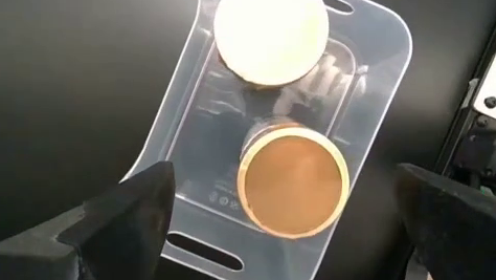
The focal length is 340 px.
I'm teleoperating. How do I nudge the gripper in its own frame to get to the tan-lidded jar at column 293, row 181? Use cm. Right 1 cm, then down 3 cm, then forward 5 cm.
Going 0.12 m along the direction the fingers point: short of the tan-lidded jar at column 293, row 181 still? No.
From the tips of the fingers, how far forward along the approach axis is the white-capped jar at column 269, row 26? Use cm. 7 cm.
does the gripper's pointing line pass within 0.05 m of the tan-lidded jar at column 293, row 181 Yes.
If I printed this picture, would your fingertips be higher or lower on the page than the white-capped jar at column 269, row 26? Lower.
